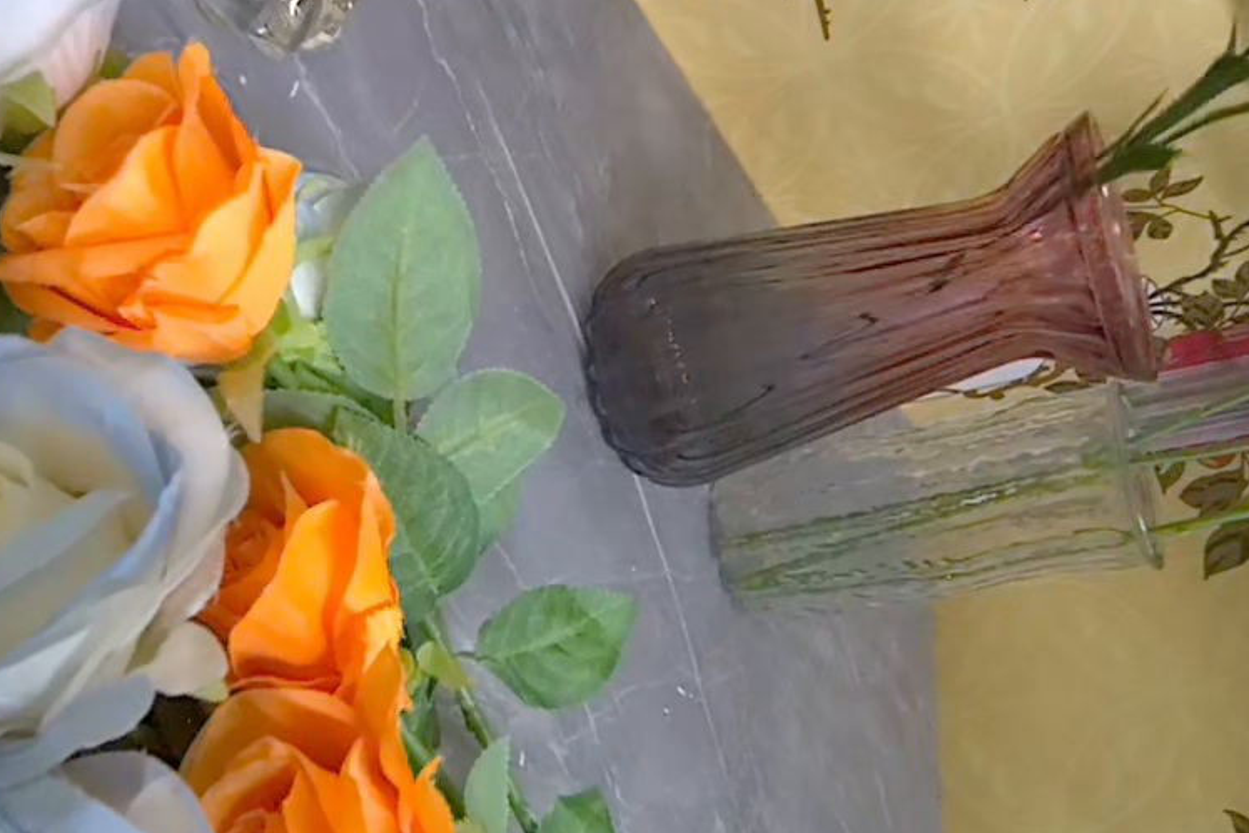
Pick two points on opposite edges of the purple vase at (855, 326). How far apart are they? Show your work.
Real size ≈ 21.8 cm
Endpoints: (594, 407), (1129, 243)
Apparent size = √((1129 - 594)² + (407 - 243)²) = 560 px
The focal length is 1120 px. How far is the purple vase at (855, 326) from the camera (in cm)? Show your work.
Distance from the camera = focal length × real size / apparent size = 1120 × 21.8 / 560 = 43.6 cm
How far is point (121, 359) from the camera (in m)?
0.186
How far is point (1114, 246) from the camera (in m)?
0.391
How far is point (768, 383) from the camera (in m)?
0.470
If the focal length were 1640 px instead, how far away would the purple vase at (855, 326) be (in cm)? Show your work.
Distance from the camera = focal length × real size / apparent size = 1640 × 21.8 / 560 = 63.8 cm
